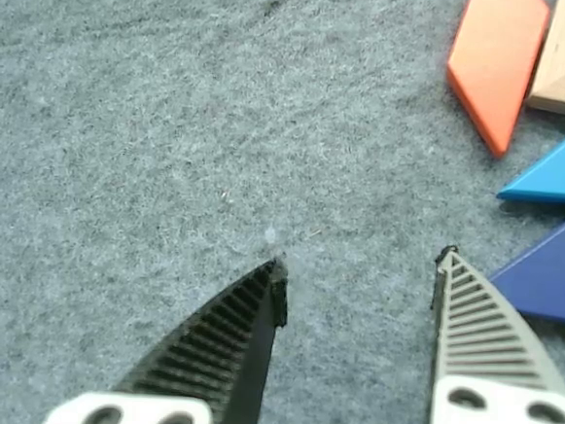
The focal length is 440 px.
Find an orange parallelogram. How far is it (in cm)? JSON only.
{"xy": [502, 27], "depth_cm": 14.0}
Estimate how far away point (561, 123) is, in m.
0.139
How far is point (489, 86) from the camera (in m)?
0.138
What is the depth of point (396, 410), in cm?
13.6
